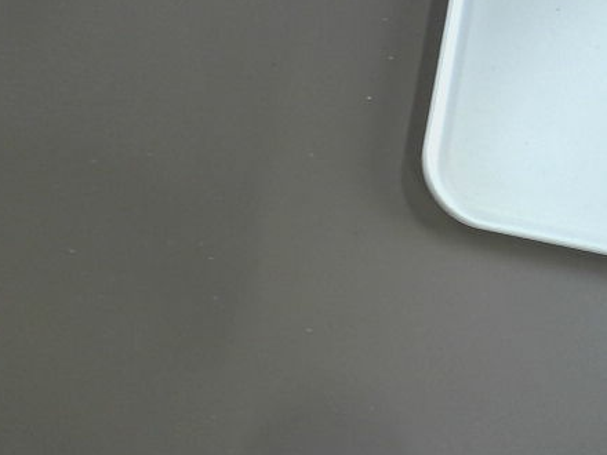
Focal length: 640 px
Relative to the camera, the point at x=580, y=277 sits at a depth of 311 millimeters.
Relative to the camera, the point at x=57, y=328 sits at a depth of 287 millimeters.
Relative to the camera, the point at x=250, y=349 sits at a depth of 292 millimeters.
